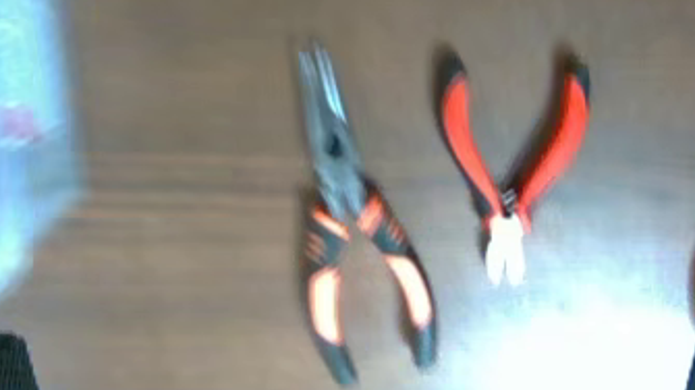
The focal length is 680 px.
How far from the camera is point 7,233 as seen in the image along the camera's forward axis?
238 millimetres

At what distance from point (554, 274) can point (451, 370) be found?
74 millimetres

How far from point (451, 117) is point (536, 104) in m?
0.045

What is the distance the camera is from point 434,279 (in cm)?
34.8

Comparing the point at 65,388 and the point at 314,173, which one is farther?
the point at 65,388

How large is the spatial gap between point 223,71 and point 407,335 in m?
0.163

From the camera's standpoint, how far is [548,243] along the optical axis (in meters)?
0.344

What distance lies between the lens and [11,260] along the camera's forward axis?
0.798 feet

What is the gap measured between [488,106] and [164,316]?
19.3cm

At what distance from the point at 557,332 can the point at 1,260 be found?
263 millimetres

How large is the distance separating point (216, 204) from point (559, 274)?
0.177 m

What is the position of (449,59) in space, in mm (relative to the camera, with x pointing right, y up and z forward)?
(49, 65, 318)

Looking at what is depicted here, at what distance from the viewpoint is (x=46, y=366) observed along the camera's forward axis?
0.357m

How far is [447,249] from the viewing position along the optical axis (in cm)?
34.4

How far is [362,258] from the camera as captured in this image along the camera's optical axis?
0.345 meters

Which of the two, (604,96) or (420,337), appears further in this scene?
(420,337)

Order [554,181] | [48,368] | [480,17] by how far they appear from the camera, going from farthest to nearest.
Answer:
[48,368]
[554,181]
[480,17]

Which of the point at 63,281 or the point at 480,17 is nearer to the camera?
the point at 480,17

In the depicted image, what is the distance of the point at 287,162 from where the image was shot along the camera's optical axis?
0.331 metres

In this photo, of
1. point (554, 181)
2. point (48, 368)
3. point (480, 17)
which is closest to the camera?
point (480, 17)

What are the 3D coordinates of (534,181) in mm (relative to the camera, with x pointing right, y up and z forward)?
(90, 7, 324)

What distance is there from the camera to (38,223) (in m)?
0.335

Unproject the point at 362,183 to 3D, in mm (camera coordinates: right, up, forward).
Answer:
(7, 6, 330)
